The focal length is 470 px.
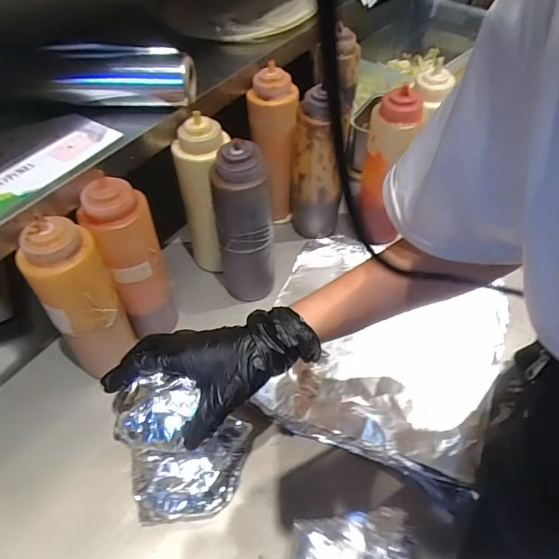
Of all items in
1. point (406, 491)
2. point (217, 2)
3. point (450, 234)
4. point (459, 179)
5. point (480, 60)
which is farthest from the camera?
point (217, 2)

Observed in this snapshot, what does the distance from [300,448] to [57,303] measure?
32.7cm

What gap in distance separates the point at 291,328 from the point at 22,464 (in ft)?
1.356

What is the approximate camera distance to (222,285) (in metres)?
0.721

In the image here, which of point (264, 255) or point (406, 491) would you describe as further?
point (264, 255)

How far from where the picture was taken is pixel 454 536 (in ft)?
1.708

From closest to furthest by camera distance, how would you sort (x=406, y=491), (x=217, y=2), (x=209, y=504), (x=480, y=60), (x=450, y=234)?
(x=480, y=60) < (x=450, y=234) < (x=209, y=504) < (x=406, y=491) < (x=217, y=2)

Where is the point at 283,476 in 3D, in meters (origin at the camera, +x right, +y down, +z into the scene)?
(0.005, 0.231, 0.551)

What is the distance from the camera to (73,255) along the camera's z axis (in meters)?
0.468

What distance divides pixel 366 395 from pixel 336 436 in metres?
0.071

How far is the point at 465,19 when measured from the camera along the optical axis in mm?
1096

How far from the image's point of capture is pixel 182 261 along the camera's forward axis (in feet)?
2.456

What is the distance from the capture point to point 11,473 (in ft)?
1.834

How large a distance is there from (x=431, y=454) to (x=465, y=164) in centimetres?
38.0

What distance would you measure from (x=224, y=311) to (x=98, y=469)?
267mm

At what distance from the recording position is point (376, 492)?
1.800ft

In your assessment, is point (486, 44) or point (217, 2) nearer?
point (486, 44)

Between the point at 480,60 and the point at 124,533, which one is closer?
the point at 480,60

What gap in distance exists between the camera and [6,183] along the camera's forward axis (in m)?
0.472

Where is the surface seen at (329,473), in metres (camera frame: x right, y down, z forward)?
(0.059, 0.230, 0.557)

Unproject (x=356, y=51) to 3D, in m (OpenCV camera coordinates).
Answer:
(0.182, -0.542, 1.097)

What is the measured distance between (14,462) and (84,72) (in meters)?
0.475

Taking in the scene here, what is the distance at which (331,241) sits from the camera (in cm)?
77.4
